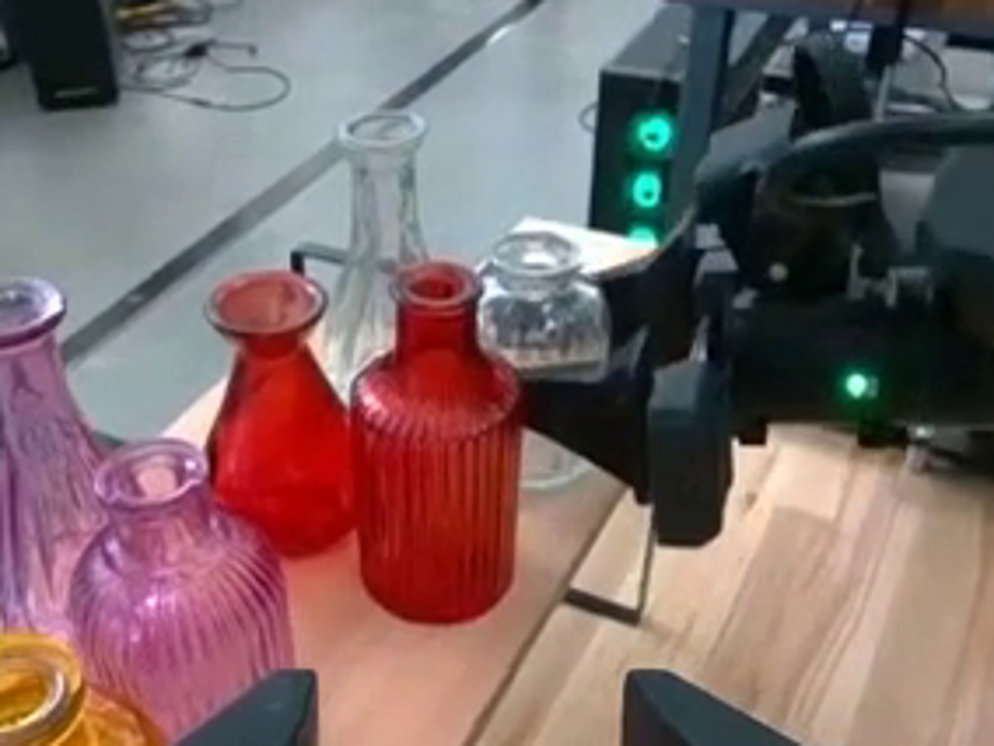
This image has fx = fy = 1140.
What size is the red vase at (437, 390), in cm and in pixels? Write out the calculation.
True span ≈ 12.9 cm
Edge pixels: (437, 264), (437, 621)
Apparent span = 621 - 264 = 357 px
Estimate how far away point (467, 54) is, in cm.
364.2
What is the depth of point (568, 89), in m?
3.402
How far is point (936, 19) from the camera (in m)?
1.493
